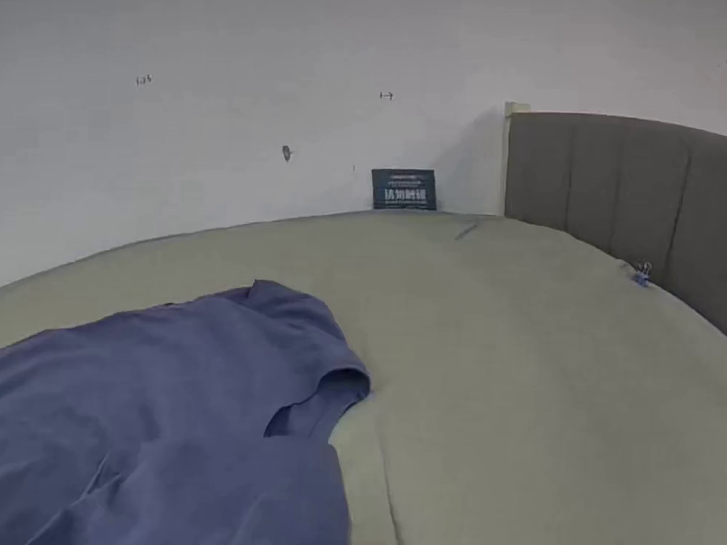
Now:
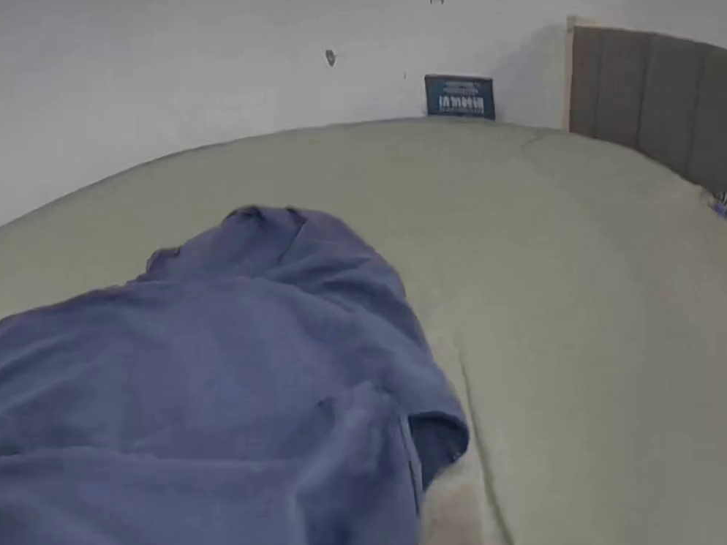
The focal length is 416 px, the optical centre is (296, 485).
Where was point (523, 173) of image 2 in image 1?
[454, 262]
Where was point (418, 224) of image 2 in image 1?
[353, 321]
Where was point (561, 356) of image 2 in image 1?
[470, 437]
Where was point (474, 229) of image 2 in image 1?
[402, 324]
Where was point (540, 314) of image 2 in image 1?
[454, 401]
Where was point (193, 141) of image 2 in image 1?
[157, 228]
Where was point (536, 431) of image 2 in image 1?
[444, 504]
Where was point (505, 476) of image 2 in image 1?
[416, 544]
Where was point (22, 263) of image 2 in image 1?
out of view
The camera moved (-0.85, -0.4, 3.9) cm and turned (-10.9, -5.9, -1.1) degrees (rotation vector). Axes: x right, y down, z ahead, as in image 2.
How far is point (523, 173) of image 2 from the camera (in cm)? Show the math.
Match in image 1: (454, 262)
Lens distortion: too large to triangulate
Depth ≈ 38.0 cm
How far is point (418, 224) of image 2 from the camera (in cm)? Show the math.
Match in image 1: (353, 321)
Lens distortion: too large to triangulate
Depth ≈ 31.5 cm
